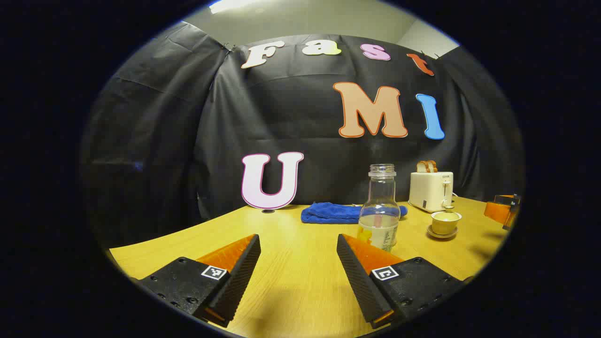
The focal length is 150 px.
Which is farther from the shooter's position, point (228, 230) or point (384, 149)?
point (384, 149)

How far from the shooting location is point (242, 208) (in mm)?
621

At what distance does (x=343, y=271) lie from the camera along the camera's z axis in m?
0.176

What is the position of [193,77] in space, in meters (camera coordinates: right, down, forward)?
(-0.608, -0.622, 0.529)

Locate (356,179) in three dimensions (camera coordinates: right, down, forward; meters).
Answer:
(0.255, 0.037, 0.635)

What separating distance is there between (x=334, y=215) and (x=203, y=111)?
0.872 metres

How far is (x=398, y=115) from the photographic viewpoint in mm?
558

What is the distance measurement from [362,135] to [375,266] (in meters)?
0.625

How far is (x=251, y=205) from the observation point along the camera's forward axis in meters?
0.608

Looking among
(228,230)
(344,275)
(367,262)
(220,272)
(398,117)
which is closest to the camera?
(220,272)

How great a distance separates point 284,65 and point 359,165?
2.371ft

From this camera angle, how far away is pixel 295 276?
0.172 meters

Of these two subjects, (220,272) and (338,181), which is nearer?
(220,272)

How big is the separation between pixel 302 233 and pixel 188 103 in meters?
0.875

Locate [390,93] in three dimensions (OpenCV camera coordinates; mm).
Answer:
(458, -448, 550)

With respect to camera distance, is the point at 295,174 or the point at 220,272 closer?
the point at 220,272

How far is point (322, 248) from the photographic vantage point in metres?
0.267

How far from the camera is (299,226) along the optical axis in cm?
40.8

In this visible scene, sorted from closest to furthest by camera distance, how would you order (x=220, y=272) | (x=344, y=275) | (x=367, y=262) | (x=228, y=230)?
(x=220, y=272) < (x=367, y=262) < (x=344, y=275) < (x=228, y=230)

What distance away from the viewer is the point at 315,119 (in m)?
0.634

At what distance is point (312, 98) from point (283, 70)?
0.900 feet

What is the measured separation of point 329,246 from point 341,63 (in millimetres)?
884

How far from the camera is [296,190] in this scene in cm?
67.4
